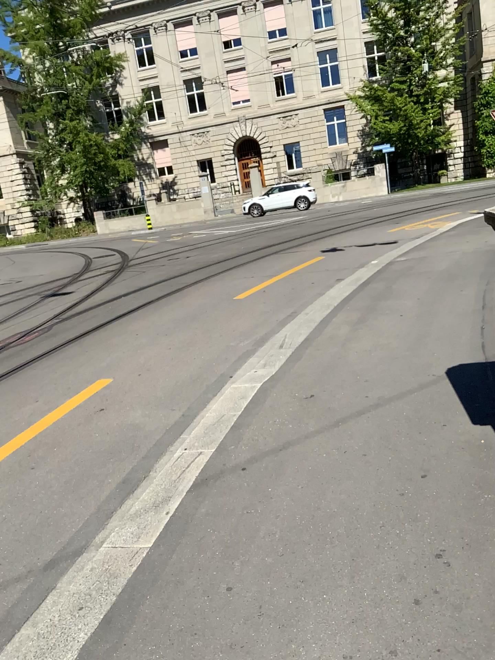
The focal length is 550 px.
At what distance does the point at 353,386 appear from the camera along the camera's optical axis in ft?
11.8

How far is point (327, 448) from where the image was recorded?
111 inches

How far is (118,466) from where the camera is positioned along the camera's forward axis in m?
3.08

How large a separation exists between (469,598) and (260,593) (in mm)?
686

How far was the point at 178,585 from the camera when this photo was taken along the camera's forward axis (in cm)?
203

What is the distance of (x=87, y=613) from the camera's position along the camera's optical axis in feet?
6.49

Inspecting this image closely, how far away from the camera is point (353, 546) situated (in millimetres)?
2066

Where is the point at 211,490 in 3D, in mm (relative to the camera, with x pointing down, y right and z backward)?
(780, -179, -2648)

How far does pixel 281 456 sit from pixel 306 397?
755 millimetres

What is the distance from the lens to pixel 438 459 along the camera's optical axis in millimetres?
2533

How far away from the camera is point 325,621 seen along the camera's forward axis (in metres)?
1.75

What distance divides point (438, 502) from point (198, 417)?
5.38ft

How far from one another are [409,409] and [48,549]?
200cm

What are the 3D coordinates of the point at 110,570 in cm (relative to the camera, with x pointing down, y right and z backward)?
(97, -55, -221)

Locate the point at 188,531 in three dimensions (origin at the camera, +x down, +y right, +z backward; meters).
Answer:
(0.87, -0.26, -2.35)

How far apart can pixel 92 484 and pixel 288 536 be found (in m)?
1.28

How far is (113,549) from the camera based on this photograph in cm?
235
